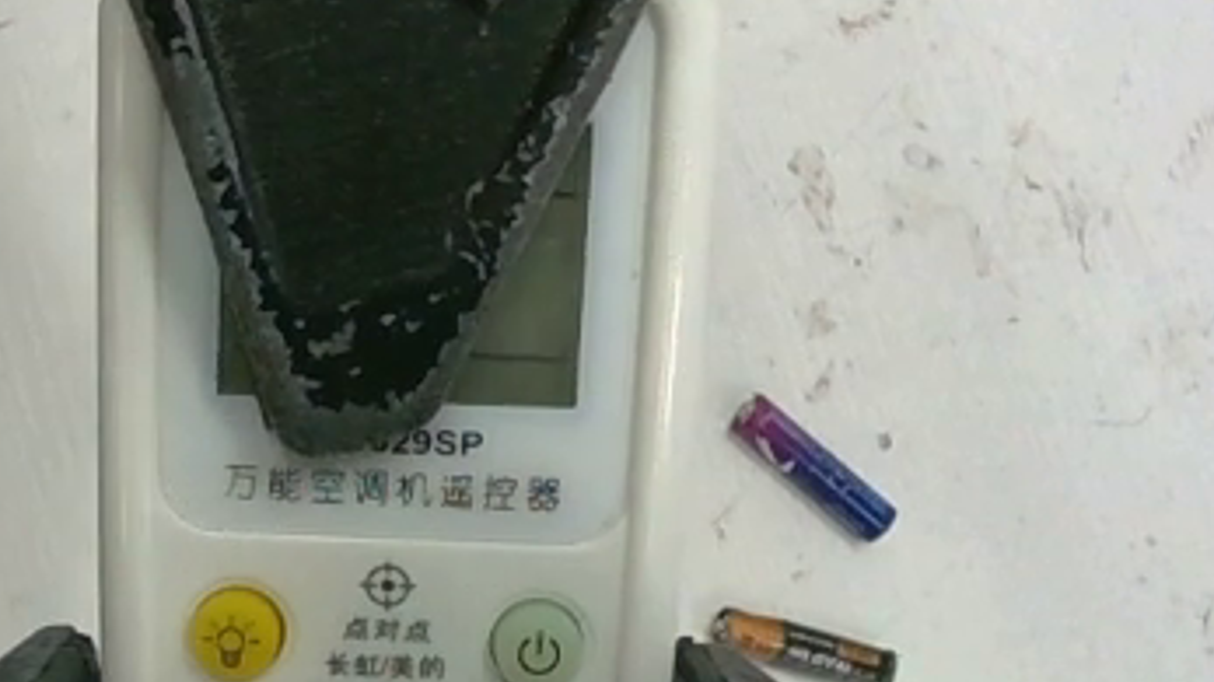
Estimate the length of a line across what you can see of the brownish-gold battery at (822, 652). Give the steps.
Real size ~ 4.3 cm
Edges: (715, 626), (892, 670)
Size in the image = sqrt((892 - 715)**2 + (670 - 626)**2) = 182 px
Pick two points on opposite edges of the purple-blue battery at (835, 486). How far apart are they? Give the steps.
Real size ~ 4.3 cm
Edges: (743, 410), (886, 529)
Size in the image = sqrt((886 - 743)**2 + (529 - 410)**2) = 186 px
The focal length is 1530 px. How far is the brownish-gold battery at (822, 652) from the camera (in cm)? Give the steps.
Distance from the camera = focal length * real size / size in the image = 1530 * 4.3 / 182 = 36.1 cm
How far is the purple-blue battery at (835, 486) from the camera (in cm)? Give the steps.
Distance from the camera = focal length * real size / size in the image = 1530 * 4.3 / 186 = 35.4 cm
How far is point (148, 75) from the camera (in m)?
0.119
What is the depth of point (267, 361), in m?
0.116
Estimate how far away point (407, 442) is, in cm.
12.1
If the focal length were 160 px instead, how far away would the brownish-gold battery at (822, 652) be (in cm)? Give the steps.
Distance from the camera = focal length * real size / size in the image = 160 * 4.3 / 182 = 3.8 cm
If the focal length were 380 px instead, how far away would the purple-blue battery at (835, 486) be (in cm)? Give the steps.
Distance from the camera = focal length * real size / size in the image = 380 * 4.3 / 186 = 8.8 cm
